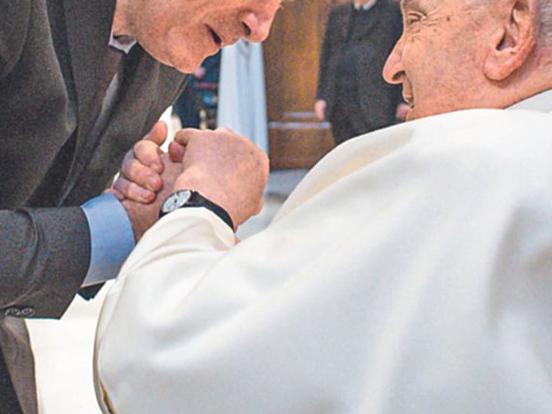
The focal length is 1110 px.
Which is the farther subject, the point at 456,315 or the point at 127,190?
the point at 127,190

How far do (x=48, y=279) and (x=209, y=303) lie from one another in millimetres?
292

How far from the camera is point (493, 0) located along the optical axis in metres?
1.51

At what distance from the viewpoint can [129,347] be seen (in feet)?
4.35

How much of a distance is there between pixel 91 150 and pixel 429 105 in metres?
0.58

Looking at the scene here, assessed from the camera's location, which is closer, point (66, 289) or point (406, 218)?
point (406, 218)

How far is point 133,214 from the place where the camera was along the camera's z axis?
5.24 ft

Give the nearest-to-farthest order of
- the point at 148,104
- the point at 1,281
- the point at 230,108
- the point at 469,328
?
1. the point at 469,328
2. the point at 1,281
3. the point at 148,104
4. the point at 230,108

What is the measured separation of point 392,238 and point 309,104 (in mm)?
8967

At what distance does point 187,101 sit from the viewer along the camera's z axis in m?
8.84

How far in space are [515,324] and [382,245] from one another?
0.17 metres

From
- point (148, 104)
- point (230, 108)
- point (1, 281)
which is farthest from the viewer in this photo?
point (230, 108)

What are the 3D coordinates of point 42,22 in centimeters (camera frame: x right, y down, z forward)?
(-32, -25, 150)

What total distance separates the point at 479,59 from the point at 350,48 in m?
5.94

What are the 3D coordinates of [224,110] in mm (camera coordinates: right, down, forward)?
(-425, -787, 9074)

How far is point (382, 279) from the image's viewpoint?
1247 mm

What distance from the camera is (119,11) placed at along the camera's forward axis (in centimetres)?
173

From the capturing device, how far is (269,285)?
4.28ft

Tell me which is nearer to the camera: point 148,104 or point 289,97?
point 148,104

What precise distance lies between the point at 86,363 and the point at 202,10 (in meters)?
2.42

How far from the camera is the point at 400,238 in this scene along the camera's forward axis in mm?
1256

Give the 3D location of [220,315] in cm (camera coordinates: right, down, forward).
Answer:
(-6, 13, 129)

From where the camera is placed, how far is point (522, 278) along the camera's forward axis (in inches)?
48.2
